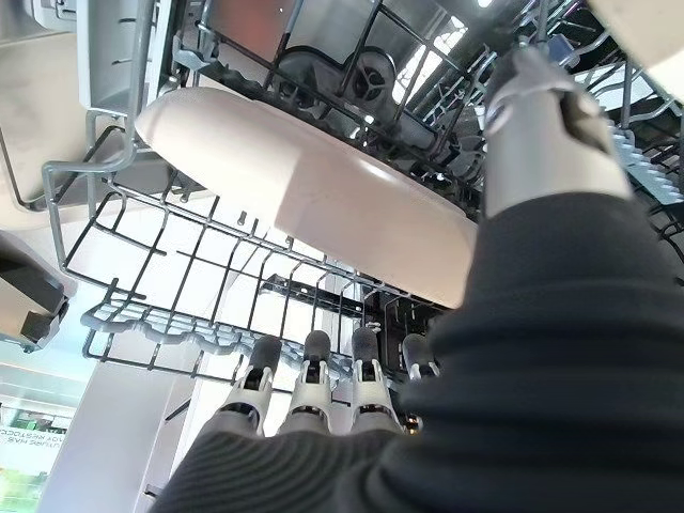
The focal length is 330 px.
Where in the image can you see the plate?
(310,192)

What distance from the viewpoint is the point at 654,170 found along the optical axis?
0.182 meters

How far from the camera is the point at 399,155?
22.2 centimetres

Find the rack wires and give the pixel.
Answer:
(160, 268)

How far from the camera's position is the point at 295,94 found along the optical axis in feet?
0.638

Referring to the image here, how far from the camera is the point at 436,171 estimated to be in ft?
0.755
